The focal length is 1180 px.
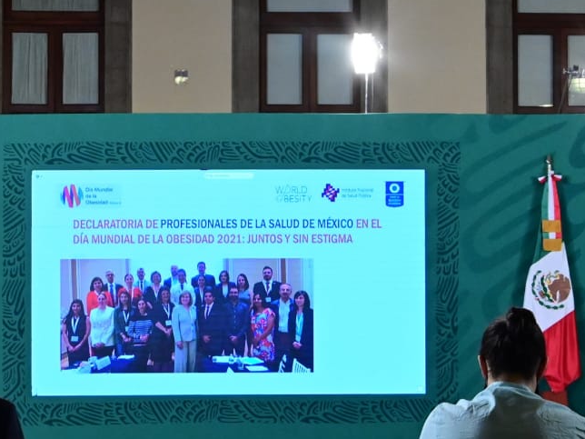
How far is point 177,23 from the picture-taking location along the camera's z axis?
40.2ft

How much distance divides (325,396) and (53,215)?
2201 mm

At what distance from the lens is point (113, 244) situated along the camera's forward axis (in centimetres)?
800

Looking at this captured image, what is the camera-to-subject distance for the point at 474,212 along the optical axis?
813 centimetres

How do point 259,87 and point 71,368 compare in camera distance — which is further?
point 259,87

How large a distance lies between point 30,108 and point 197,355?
16.8ft

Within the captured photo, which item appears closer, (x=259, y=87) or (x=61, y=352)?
(x=61, y=352)

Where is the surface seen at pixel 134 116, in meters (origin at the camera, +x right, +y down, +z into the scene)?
(-1.07, -0.70, 8.23)

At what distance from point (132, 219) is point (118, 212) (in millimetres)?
107

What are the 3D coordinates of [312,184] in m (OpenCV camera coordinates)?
(0.14, -0.24, 8.05)

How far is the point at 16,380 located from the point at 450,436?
5.75 metres

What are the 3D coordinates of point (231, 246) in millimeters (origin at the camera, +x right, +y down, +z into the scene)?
(-409, 184, 7996)

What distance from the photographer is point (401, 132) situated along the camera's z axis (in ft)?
26.7

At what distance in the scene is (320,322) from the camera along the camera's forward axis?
8.00 metres

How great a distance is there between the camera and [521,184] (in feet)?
26.7

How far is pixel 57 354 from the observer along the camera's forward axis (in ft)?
26.5

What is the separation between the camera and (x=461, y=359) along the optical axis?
317 inches

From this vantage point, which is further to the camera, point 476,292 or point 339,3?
point 339,3

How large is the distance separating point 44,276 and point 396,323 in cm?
238

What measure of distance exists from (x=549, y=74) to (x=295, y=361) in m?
5.57

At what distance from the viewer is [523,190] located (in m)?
8.13
